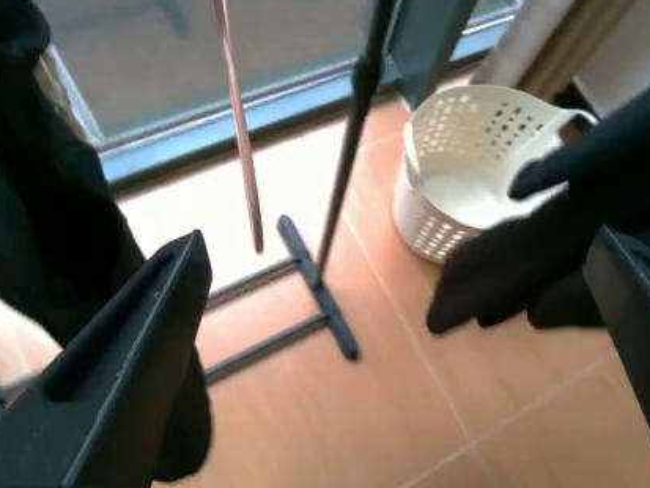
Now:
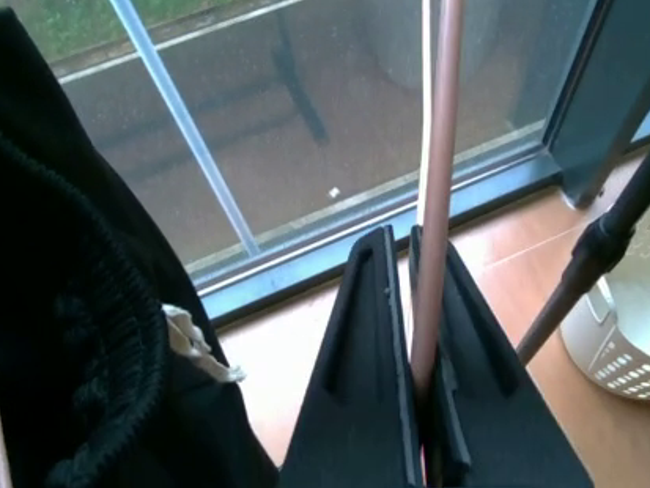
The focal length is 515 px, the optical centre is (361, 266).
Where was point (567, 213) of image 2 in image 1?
[404, 115]
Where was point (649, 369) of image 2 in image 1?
[447, 227]
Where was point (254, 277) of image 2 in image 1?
[111, 160]
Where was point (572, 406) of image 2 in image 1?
[398, 273]
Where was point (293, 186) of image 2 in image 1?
[149, 67]
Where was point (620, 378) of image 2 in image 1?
[431, 242]
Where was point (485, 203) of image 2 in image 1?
[333, 101]
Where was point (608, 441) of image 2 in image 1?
[424, 299]
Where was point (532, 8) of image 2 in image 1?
out of view
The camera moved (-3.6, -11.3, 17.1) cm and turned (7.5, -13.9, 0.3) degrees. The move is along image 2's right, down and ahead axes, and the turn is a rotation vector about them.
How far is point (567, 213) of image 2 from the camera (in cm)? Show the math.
Same point in image 1: (404, 115)
Lens distortion: small
Without the rotation = (404, 115) rotated by (-7.5, 13.9, -0.3) degrees = (531, 180)
Disparity in x = 531 - 567 = -36 px
Pixels from centre = 531 - 361 = 170 px
Depth = (focal length · move right - pixels from centre · move ahead) / disparity = (515 · (-3.6) - 170 · 17.1) / (-36) = (-1854 - 2907) / (-36) = -4761 / (-36) = 132.2 cm
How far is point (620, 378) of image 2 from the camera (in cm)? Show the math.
Same point in image 1: (431, 242)
Lens distortion: small
Without the rotation = (431, 242) rotated by (-7.5, 13.9, -0.3) degrees = (566, 310)
Disparity in y = 310 - 378 = -68 px
Pixels from centre = 310 - 266 = 44 px
Depth = (focal length · move down - pixels from centre · move ahead) / disparity = (515 · (-11.3) - 44 · 17.1) / (-68) = (-5819.5 - 752.4) / (-68) = -6571.9 / (-68) = 96.6 cm
